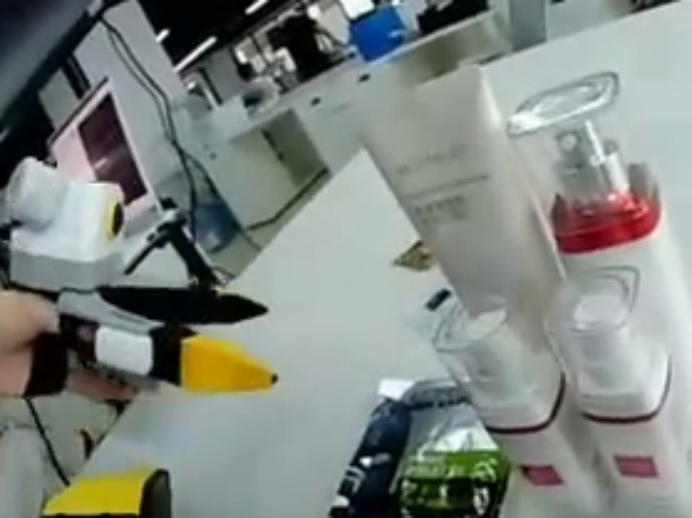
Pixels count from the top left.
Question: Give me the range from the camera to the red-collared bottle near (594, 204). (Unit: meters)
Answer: 0.157 m.

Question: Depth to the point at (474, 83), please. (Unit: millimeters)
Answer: 165 mm.

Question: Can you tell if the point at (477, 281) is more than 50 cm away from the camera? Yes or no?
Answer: No.

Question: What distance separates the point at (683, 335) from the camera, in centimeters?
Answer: 16.7 cm.

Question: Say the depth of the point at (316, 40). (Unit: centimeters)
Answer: 445.9 cm.

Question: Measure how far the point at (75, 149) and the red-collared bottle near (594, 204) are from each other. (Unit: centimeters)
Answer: 95.1 cm.

